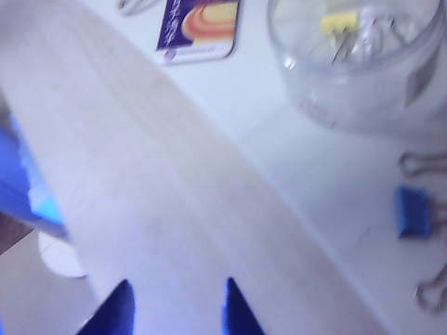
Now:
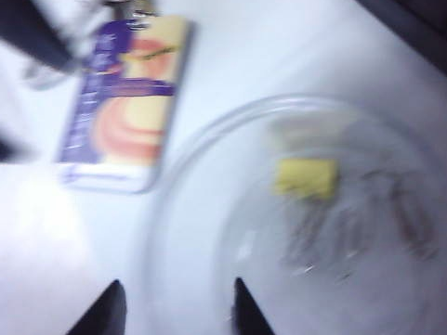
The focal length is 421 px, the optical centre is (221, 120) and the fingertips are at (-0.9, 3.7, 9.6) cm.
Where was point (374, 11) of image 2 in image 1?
out of view
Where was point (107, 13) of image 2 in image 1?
out of view
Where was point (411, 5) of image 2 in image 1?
out of view
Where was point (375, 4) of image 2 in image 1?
out of view
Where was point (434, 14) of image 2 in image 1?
out of view
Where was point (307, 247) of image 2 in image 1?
[344, 56]
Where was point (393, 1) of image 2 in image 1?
out of view
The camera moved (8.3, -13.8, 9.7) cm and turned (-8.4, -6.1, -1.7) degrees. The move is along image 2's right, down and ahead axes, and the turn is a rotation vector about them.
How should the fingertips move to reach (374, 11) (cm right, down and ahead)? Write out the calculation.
In image 1: out of view, so can't triangulate
Depth ≈ 20.7 cm
Right of the camera = (x - centre x) · depth / focal length = (374 - 221) · 20.7 / 421 = 7.5 cm
Down from the camera = (y - centre y) · depth / focal length = (11 - 120) · 20.7 / 421 = -5.4 cm
From the fingertips = (right, down, depth) - fingertips = (7.5, -5.4, 20.7) - (-0.9, 3.7, 9.6) = (8.4, -9.1, 11.1) cm
Between the fingers? no
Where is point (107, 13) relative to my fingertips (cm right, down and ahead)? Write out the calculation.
In image 1: out of view, so can't triangulate
Depth ≈ 28.8 cm
Right of the camera = (x - centre x) · depth / focal length = (107 - 221) · 28.8 / 421 = -7.8 cm
Down from the camera = (y - centre y) · depth / focal length = (13 - 120) · 28.8 / 421 = -7.3 cm
From the fingertips = (right, down, depth) - fingertips = (-7.8, -7.3, 28.8) - (-0.9, 3.7, 9.6) = (-6.9, -11.0, 19.2) cm
Between the fingers? no
